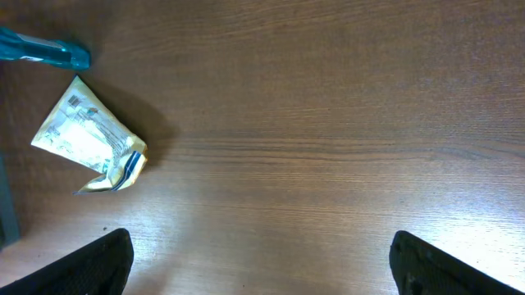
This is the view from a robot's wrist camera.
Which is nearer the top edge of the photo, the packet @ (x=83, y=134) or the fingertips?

the packet @ (x=83, y=134)

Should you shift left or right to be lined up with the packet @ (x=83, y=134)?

left

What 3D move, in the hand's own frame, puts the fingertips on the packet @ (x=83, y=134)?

10.7 inches left, 3.1 inches down, 11.8 inches forward

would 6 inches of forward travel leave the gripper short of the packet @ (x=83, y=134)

yes

